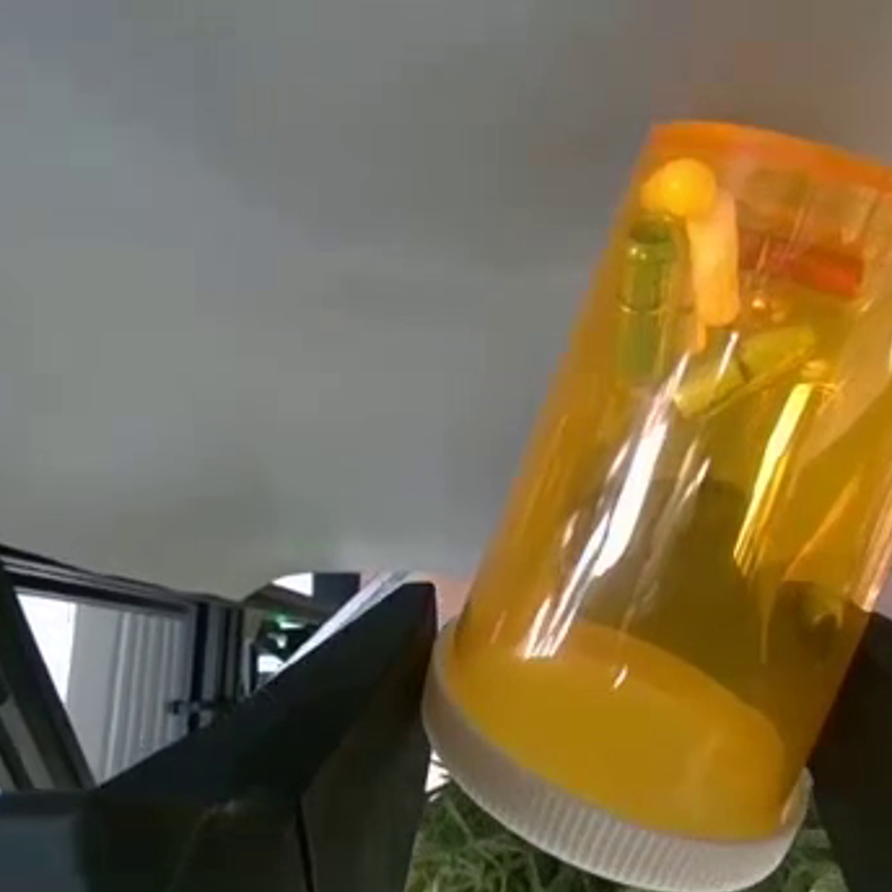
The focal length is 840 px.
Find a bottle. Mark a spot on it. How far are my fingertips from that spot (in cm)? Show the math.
Where the fingertips would meet: pixel (611, 620), depth ≈ 11.0 cm
Bottle: pixel (719, 481), depth ≈ 7.6 cm
Ahead = object depth - fingertip depth = 7.6 - 11.0 = -3.4 cm
Right of the fingertips ≈ 0.7 cm
Down from the fingertips ≈ -1.8 cm
Total distance = √(ahead² + right² + down²) = √((-3.4)² + 0.7² + (-1.8)²) = 3.9 cm
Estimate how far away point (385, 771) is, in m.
0.080
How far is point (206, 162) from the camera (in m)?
0.092
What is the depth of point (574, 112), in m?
0.086
